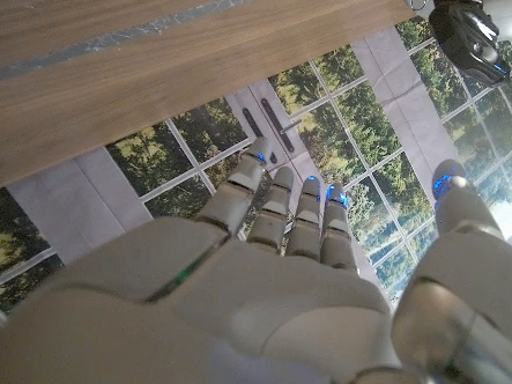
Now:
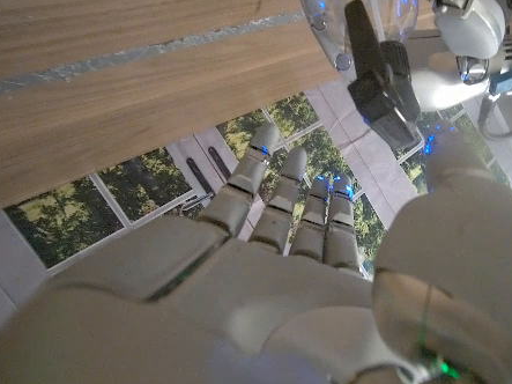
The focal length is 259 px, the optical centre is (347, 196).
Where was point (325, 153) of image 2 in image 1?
[368, 109]
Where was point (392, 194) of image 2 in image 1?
[432, 154]
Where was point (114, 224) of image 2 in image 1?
[186, 165]
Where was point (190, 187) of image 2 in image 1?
[246, 136]
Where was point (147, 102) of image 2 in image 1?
[215, 53]
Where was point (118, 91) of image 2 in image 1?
[194, 43]
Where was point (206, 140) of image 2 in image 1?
[259, 92]
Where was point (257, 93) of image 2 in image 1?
[306, 45]
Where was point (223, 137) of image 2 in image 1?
[274, 89]
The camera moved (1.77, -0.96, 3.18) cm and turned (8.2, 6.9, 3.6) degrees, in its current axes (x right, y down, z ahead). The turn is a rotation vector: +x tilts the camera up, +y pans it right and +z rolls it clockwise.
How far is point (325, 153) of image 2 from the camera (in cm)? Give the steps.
Match in image 1: (368, 109)
Lens distortion: small, but non-square pixels can throw off triangulation
Depth by eye: about 65.0 cm
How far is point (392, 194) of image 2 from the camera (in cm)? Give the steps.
Match in image 1: (432, 154)
Lens distortion: small
Corrected for the turn = (432, 154) rotated by (-8.2, -6.9, -3.6) degrees = (396, 188)
Shift in y = 188 - 194 = -6 px, too small to triangulate
Depth by eye: about 71.4 cm
